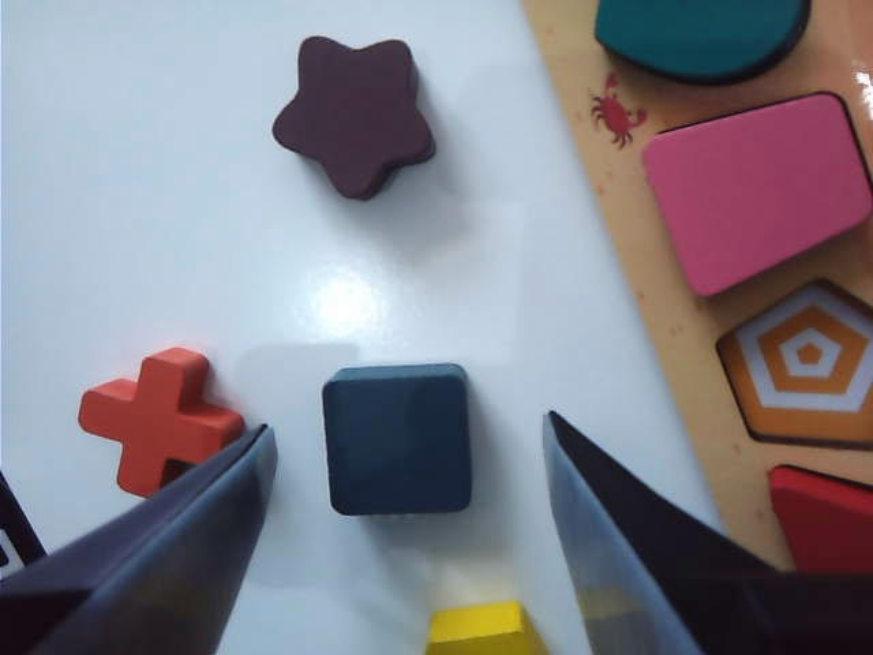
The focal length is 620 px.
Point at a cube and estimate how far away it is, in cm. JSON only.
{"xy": [396, 419], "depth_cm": 13.9}
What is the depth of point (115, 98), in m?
0.148
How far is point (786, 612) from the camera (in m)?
0.058
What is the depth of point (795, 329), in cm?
12.8
